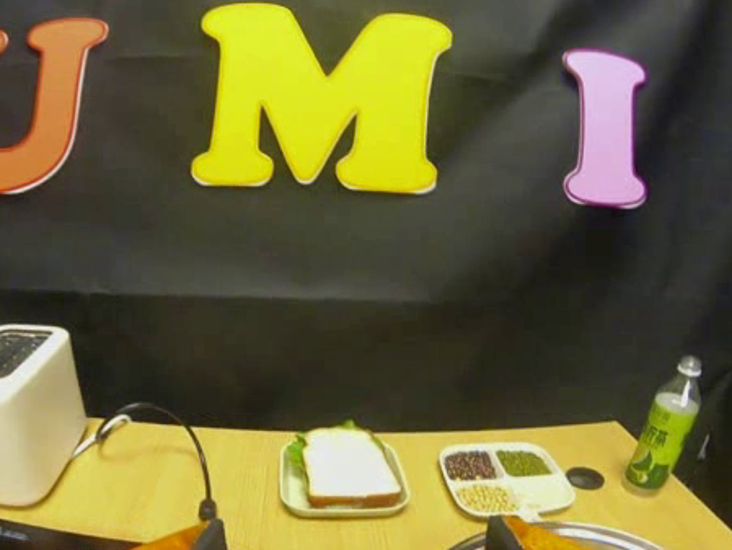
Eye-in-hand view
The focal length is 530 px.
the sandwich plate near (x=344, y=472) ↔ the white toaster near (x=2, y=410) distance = 36.5 cm
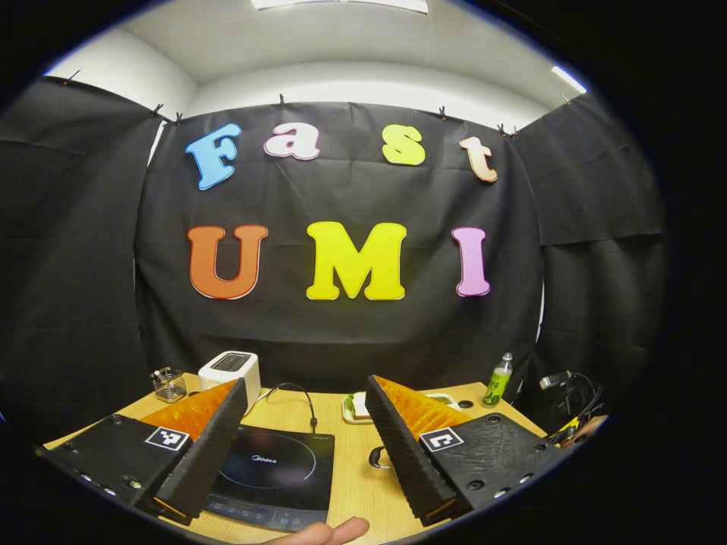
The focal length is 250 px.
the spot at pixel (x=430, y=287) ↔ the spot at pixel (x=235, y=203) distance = 77.8 cm
